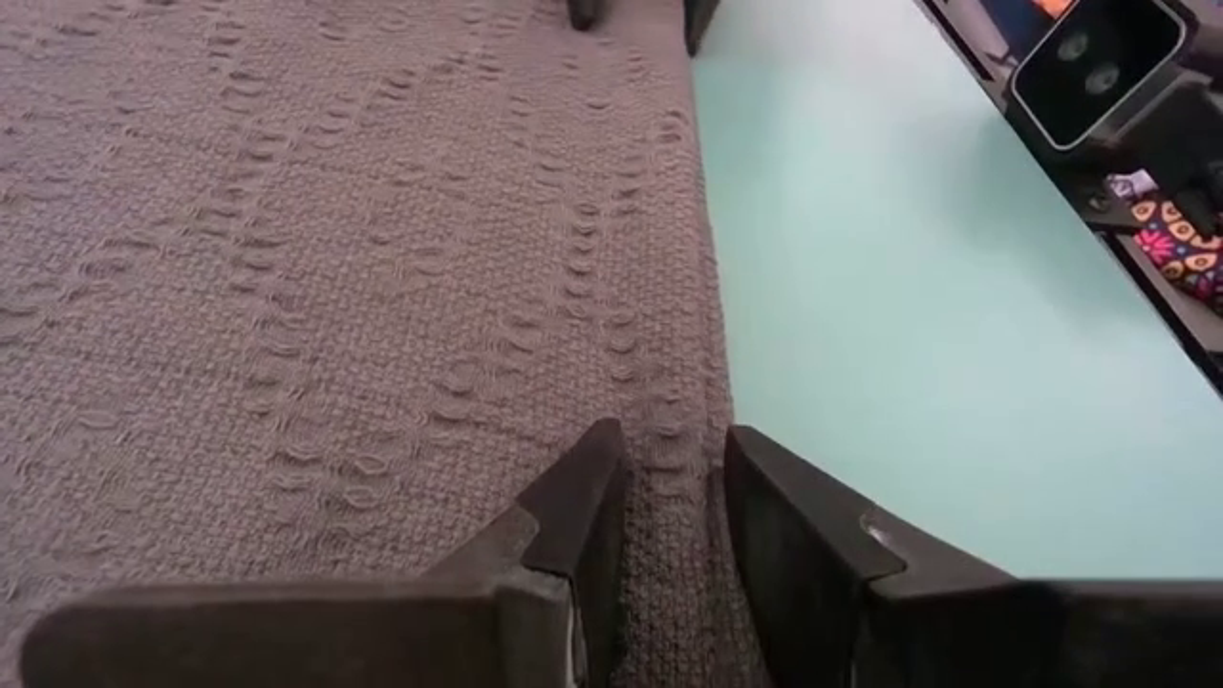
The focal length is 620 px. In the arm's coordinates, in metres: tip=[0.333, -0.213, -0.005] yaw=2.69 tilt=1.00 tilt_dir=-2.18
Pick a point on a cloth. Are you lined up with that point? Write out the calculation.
Cloth: at (358, 274)
Spot straight below the gripper: (673, 458)
Offset right in the picture ≈ -0.063 m
Offset up in the picture ≈ 0.037 m
Picture right, in the arm's axes = (cos(yaw), sin(yaw)) = (cos(2.69), sin(2.69)) = (-0.900, 0.436)
Picture up, in the arm's axes = (-sin(yaw), cos(yaw)) = (-0.436, -0.900)
Move = offset right × picture right + offset up × picture up = -0.063 × (-0.900, 0.436) + 0.037 × (-0.436, -0.900) = (0.041, -0.061) m
Target = tip + move = (0.333, -0.213) + (0.041, -0.061) = (0.374, -0.274) m
Length of the move = √(0.041² + (-0.061)²) = 0.073 m
Lined up (within 0.02 m)? 0.073 ≥ 0.02, so no
